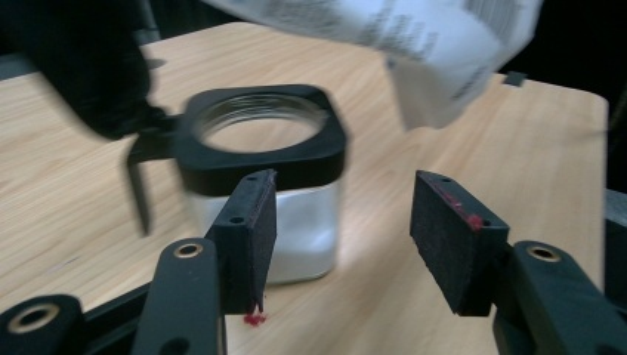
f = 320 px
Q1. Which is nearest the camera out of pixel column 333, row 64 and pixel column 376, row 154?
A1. pixel column 376, row 154

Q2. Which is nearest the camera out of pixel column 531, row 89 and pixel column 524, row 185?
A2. pixel column 524, row 185

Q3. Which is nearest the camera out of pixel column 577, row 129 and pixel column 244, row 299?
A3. pixel column 244, row 299

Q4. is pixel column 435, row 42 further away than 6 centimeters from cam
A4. yes

